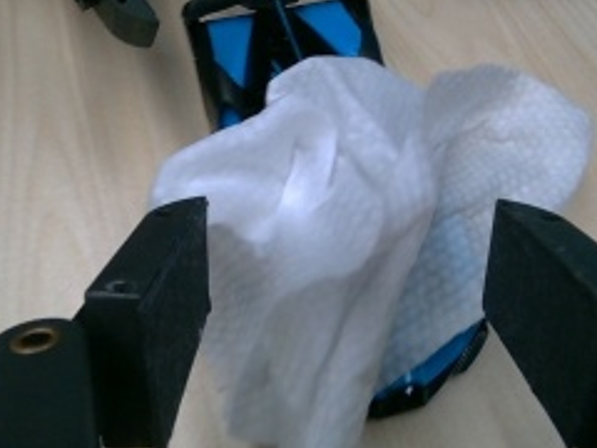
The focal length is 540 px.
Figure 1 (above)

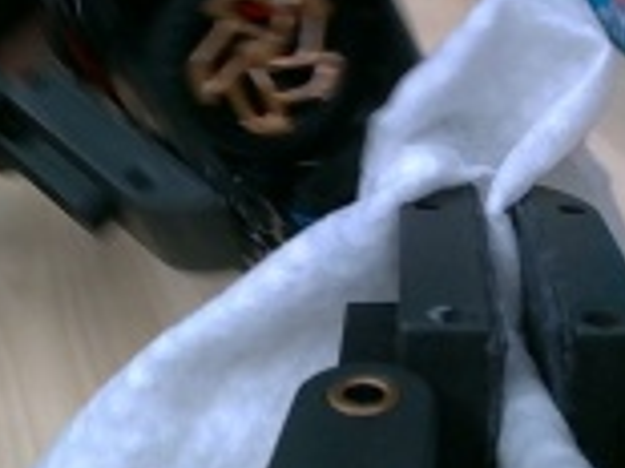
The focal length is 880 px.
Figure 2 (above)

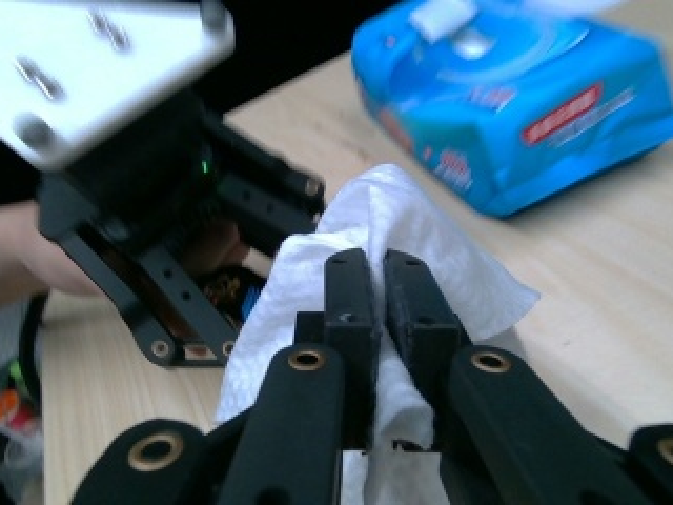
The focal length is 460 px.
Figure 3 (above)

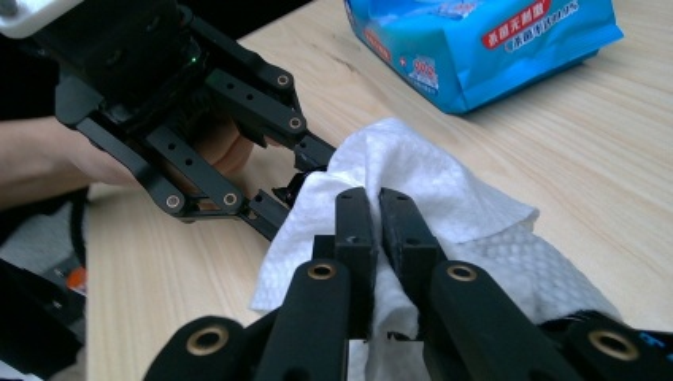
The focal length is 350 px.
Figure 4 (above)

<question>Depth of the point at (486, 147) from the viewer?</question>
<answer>~8.6in</answer>
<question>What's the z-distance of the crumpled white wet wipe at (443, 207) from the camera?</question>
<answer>~4.6in</answer>
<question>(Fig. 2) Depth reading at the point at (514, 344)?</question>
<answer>~3.5in</answer>
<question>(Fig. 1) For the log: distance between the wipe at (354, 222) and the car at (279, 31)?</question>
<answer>~4.5in</answer>
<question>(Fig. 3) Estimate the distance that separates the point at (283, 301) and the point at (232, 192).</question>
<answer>~3.0in</answer>
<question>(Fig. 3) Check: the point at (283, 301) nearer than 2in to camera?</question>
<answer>no</answer>
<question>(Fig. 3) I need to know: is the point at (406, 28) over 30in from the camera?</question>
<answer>no</answer>
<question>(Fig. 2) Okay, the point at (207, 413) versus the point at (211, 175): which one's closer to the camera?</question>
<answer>the point at (207, 413)</answer>
